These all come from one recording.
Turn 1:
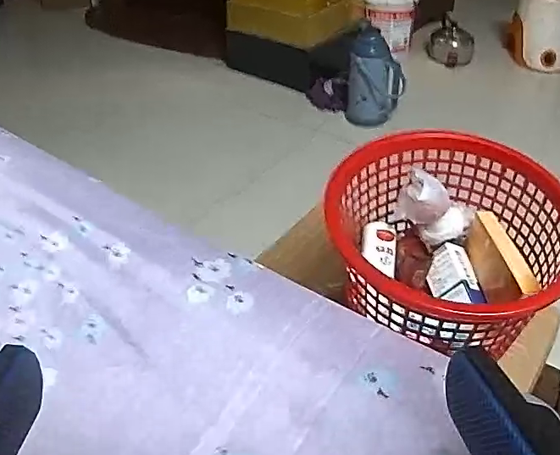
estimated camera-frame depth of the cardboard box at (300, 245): 61.2cm
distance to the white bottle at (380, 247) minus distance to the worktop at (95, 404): 14.6cm
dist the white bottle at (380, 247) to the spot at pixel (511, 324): 13.8cm
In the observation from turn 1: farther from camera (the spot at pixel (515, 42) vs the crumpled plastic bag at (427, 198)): the spot at pixel (515, 42)
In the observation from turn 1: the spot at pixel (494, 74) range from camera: 230.5cm
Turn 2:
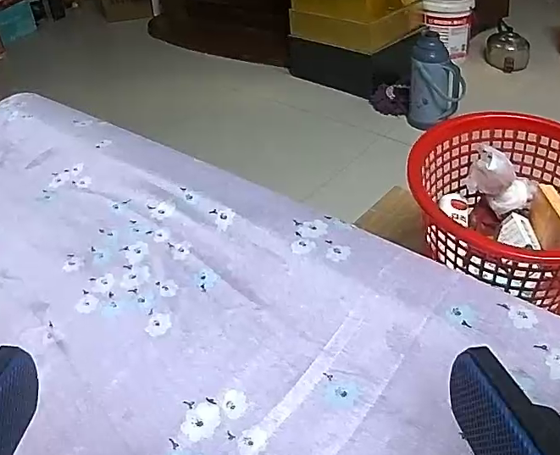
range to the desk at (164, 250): 43.3cm
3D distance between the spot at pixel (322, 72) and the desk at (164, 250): 203.7cm
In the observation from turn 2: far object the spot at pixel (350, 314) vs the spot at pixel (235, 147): the spot at pixel (235, 147)
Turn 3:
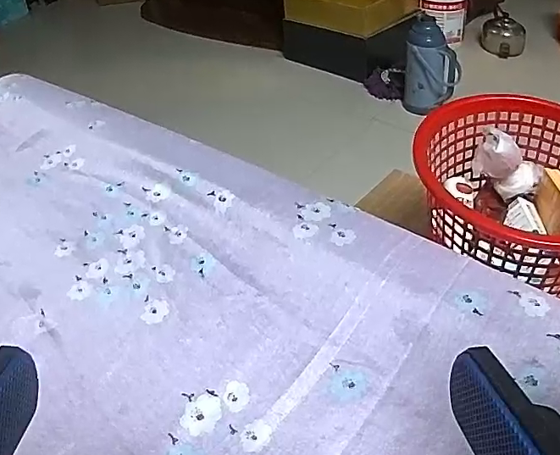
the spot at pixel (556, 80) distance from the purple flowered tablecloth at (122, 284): 232.3cm
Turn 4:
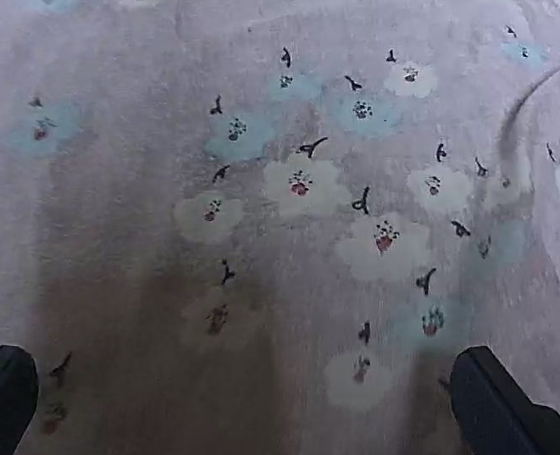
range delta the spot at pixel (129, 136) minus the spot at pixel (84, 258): 2.1cm
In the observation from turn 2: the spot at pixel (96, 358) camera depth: 35.0cm
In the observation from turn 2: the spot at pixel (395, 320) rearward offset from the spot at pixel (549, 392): 6.6cm
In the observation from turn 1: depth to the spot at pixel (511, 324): 34.2cm
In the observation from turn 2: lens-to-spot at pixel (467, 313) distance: 33.3cm
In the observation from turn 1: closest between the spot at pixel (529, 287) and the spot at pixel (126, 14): the spot at pixel (529, 287)
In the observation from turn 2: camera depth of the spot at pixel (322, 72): 231.2cm
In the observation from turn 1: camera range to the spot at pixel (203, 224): 157.9cm
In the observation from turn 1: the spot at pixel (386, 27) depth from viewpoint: 230.5cm
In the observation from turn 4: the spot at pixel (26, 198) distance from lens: 14.1cm
